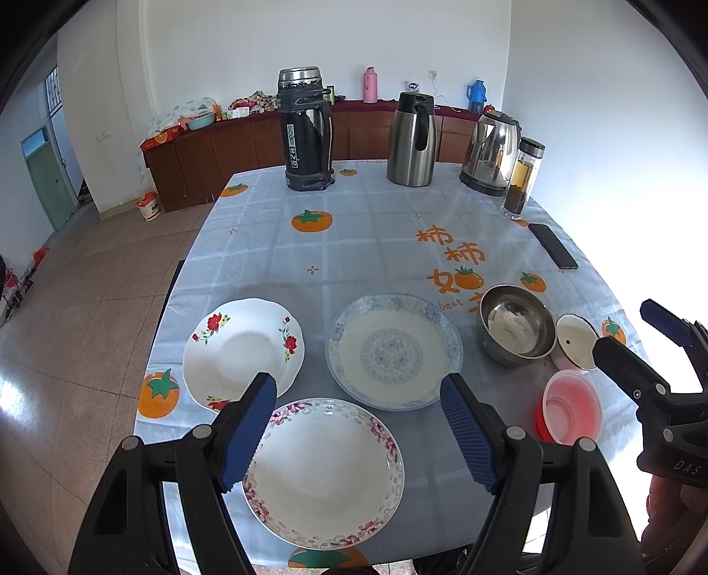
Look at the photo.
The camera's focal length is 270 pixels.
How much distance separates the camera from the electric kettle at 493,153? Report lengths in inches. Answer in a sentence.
From where the picture was taken, the electric kettle at 493,153 is about 23.9 in away.
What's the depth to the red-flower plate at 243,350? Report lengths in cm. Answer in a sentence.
From where the picture was taken, the red-flower plate at 243,350 is about 36.2 cm away.
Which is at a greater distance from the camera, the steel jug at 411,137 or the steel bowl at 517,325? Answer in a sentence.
For the steel jug at 411,137 versus the steel bowl at 517,325, the deeper object is the steel jug.
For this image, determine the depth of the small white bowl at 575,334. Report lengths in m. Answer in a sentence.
The small white bowl at 575,334 lies at roughly 0.358 m from the camera.
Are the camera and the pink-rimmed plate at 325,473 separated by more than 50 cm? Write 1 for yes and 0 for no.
0
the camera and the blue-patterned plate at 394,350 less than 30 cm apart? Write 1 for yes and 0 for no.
0
